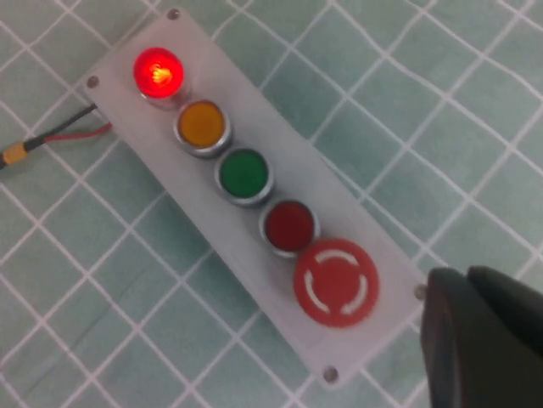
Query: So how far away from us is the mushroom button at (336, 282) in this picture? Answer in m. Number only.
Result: 0.235
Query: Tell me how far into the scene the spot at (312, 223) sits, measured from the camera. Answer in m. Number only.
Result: 0.248
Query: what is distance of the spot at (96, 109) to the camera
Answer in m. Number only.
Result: 0.354
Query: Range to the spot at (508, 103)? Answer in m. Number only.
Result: 0.326
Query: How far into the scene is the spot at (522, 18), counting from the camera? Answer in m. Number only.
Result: 0.340
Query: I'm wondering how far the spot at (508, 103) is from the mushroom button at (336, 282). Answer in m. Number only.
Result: 0.182
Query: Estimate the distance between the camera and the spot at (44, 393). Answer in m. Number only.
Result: 0.320
